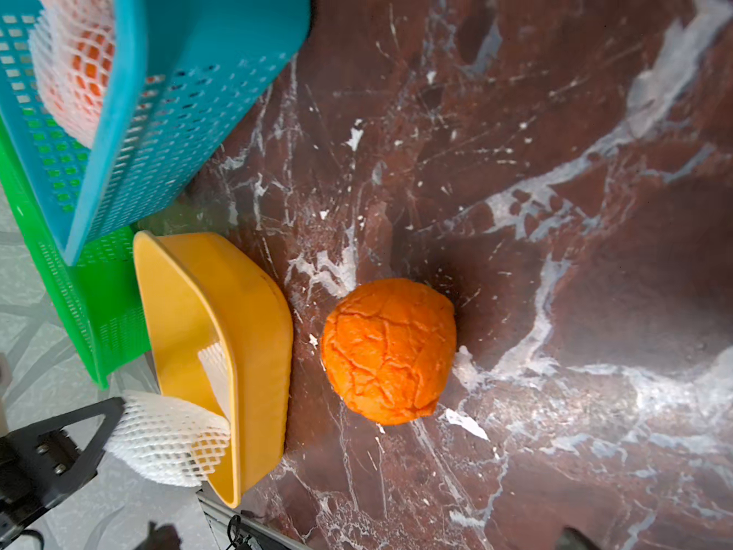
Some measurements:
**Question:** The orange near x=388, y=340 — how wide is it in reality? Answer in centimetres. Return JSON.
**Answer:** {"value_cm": 6}

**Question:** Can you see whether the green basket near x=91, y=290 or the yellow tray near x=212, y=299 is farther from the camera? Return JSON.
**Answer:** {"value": "green basket"}

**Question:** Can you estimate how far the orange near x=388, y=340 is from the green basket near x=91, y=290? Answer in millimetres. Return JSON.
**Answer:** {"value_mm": 434}

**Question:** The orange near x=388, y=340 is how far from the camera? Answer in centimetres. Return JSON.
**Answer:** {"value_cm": 16}

